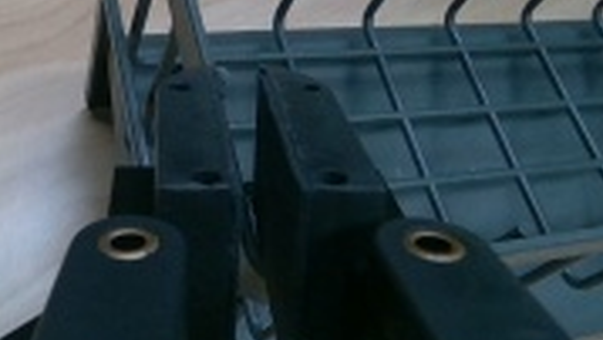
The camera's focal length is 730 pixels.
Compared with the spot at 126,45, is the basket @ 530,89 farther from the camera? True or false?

True

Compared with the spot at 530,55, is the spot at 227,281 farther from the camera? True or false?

False

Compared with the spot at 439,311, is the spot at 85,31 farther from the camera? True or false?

True

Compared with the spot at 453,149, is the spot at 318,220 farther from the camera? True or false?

False

